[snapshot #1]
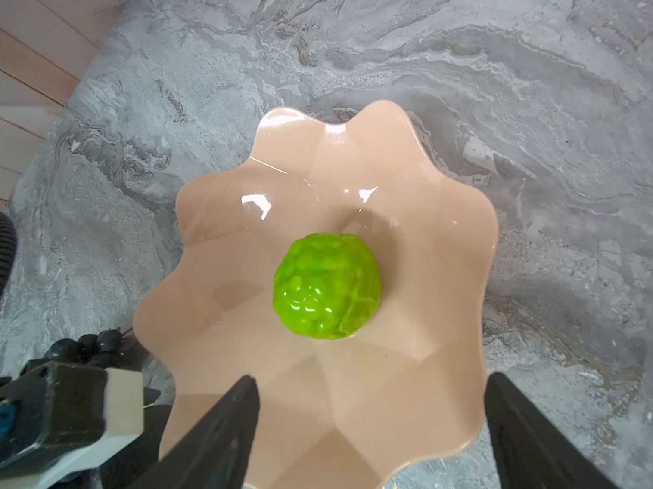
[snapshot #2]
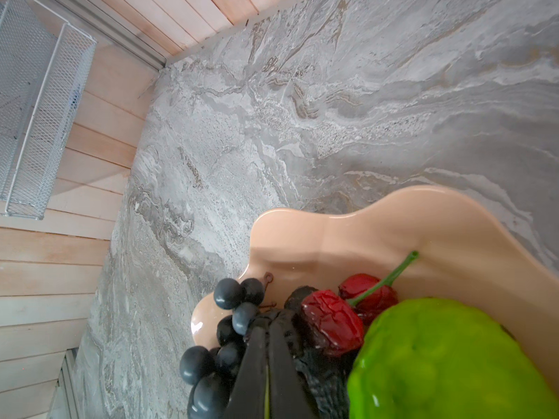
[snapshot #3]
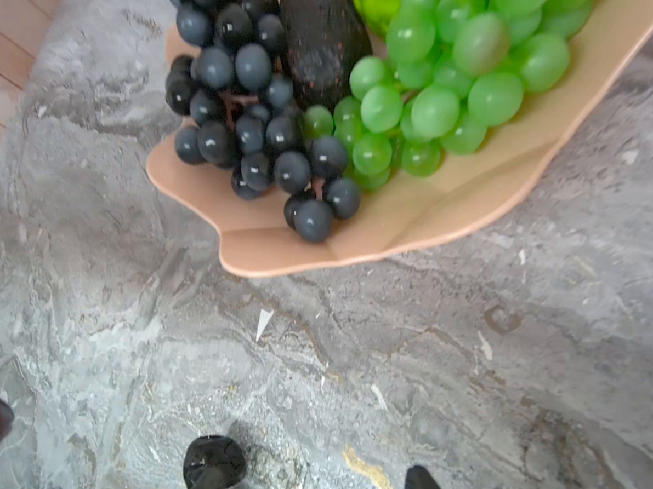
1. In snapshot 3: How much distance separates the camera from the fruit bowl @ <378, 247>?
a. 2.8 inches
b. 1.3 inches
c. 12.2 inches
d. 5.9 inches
d.
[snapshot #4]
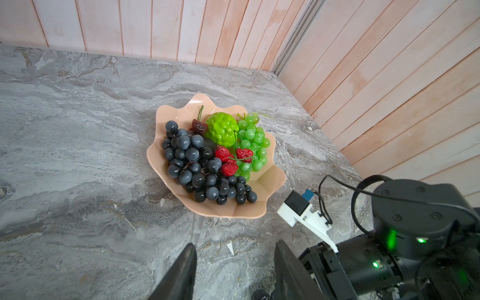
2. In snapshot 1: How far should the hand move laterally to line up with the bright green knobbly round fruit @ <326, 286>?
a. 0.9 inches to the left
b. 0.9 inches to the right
a.
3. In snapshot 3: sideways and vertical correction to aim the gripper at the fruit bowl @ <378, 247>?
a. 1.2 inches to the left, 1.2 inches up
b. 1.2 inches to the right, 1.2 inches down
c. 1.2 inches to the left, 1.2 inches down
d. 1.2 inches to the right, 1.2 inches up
d.
